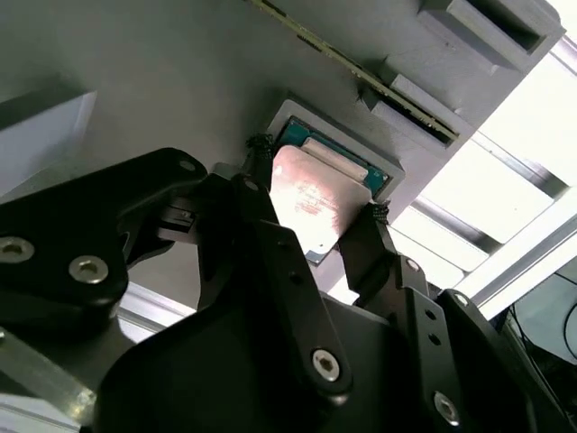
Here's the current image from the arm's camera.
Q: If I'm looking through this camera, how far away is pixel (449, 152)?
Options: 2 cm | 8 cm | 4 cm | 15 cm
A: 15 cm
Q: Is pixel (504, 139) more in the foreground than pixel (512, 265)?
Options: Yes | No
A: Yes
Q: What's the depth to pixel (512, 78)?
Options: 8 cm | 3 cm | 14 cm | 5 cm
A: 14 cm
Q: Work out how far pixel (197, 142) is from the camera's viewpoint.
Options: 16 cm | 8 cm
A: 16 cm
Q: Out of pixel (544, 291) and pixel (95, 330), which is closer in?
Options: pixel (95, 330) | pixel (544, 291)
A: pixel (95, 330)
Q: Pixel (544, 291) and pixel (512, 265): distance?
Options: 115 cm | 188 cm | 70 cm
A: 115 cm
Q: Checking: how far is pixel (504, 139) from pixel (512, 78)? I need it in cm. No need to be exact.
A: 3 cm
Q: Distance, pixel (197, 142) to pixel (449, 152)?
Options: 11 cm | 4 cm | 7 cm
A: 11 cm
